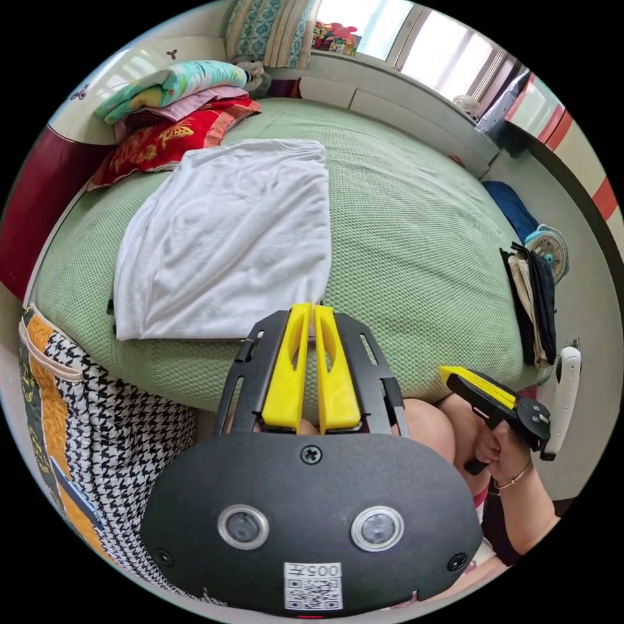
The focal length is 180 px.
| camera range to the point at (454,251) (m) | 0.340 |
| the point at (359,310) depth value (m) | 0.247 |
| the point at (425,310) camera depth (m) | 0.268 |
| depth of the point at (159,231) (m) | 0.164 |
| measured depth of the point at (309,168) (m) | 0.254 |
